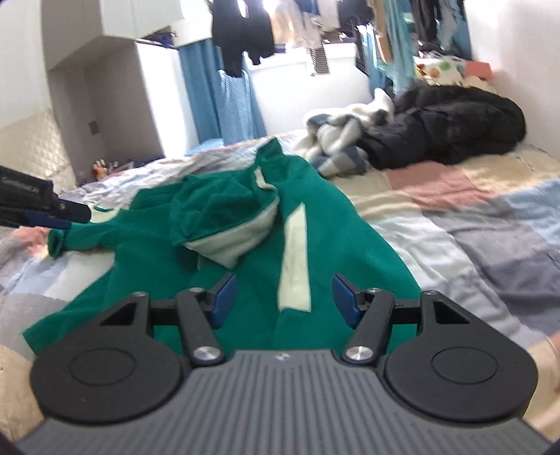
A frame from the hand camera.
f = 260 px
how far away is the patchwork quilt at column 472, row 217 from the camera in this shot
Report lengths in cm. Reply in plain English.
The range from the camera to the patchwork quilt at column 472, row 217 is 35.8 centimeters.
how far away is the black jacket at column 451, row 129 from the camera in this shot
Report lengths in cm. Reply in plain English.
The range from the camera to the black jacket at column 451, row 129 is 53.5 centimeters.
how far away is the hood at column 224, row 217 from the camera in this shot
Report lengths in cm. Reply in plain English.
The range from the camera to the hood at column 224, row 217 is 37.7 centimeters.
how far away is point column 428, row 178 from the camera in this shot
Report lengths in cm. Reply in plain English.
The range from the camera to point column 428, row 178 is 49.6 centimeters.
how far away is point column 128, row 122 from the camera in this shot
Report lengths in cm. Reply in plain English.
The range from the camera to point column 128, row 122 is 142.9 centimeters.
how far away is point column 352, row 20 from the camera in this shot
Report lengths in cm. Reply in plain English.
The range from the camera to point column 352, row 20 is 112.8 centimeters.
